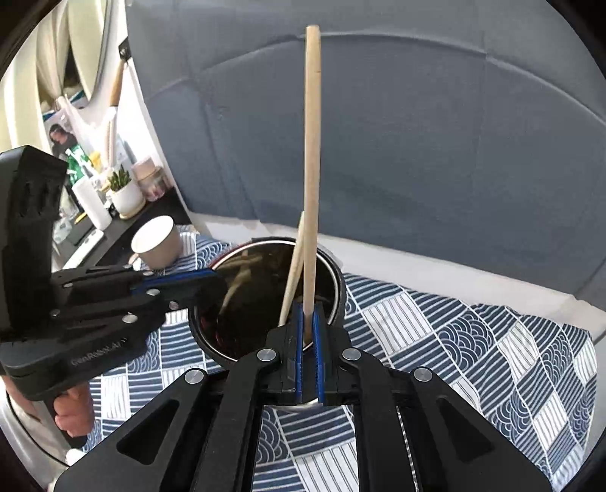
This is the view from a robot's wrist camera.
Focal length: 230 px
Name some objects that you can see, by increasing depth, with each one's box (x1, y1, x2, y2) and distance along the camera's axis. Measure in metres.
1. beige mug: [131, 215, 183, 270], 0.357 m
2. small green succulent: [109, 167, 131, 192], 0.399 m
3. white plant pot: [111, 180, 144, 217], 0.420 m

